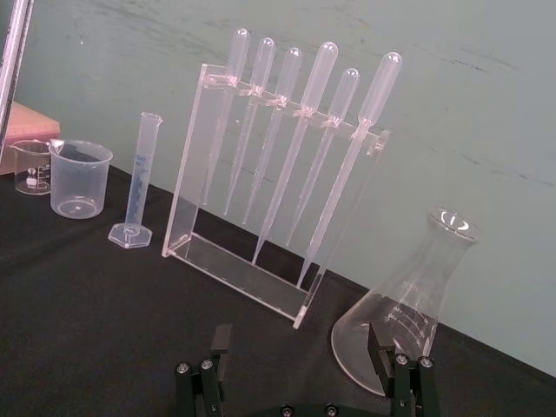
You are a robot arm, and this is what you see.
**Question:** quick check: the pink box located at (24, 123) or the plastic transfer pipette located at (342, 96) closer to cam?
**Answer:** The plastic transfer pipette

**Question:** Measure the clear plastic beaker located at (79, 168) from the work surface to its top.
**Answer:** Approximately 7.0 centimetres

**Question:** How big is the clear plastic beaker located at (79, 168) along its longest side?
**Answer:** Approximately 8.3 centimetres

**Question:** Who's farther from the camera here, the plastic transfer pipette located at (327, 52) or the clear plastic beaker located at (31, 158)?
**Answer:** The clear plastic beaker

